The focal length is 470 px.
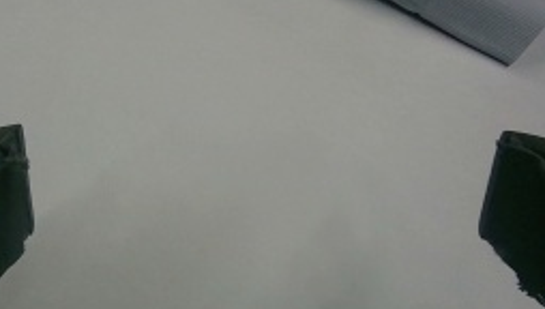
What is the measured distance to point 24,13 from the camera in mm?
224

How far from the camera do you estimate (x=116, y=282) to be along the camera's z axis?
0.15 m

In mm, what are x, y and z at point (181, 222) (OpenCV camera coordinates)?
(-33, 24, 168)

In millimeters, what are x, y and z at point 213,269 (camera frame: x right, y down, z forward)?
(-20, 39, 159)

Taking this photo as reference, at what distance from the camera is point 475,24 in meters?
0.26

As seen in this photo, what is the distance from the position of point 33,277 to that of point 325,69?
160 mm

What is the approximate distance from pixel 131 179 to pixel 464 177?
136 millimetres

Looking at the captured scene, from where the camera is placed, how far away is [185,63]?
0.22 meters

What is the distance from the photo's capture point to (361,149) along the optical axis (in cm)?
20.5

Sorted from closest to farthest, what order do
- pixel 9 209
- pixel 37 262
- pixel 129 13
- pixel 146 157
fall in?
pixel 9 209, pixel 37 262, pixel 146 157, pixel 129 13

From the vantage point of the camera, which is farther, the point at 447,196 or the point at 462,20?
the point at 462,20

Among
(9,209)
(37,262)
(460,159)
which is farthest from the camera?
(460,159)

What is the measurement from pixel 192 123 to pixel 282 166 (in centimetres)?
4.3

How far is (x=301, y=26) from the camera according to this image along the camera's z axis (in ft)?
0.83

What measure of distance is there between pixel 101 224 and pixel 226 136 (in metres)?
0.06

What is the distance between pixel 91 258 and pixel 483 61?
0.22 metres

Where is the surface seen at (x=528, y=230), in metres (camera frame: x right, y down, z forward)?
(0.043, 0.013, 0.085)

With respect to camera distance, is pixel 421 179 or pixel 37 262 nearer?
pixel 37 262

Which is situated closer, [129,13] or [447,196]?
[447,196]

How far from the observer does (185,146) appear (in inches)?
7.45

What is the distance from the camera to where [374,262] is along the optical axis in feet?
0.56

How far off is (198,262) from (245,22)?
14.1cm

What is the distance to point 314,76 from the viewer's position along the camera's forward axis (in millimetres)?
230
